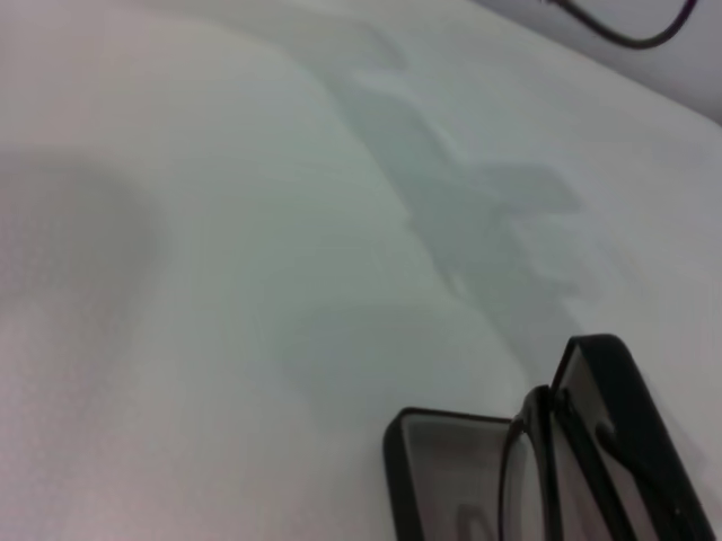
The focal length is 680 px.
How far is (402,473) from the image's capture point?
0.765 feet

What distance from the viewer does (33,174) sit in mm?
259

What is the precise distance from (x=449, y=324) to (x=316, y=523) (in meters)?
0.119

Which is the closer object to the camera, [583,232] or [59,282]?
[59,282]

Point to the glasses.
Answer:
(521, 475)

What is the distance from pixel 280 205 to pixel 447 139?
15.1 centimetres

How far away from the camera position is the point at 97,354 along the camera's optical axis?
0.224m

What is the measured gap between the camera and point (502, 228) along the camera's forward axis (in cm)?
38.4

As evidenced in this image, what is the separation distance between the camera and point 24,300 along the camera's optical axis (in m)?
0.224

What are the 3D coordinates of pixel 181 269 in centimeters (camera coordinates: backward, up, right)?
(-26.1, 0.1, -7.2)

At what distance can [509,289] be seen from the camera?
1.142 feet

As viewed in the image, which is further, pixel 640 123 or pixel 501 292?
pixel 640 123

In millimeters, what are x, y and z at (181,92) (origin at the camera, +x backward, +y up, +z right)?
(-333, 87, -91)

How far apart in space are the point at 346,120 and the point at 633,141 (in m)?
0.279

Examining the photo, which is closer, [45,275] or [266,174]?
[45,275]

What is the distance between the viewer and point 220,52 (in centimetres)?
37.3

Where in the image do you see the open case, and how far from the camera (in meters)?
(445, 451), 0.243 meters

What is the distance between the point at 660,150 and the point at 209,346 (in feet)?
1.490

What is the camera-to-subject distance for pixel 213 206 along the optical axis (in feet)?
0.956
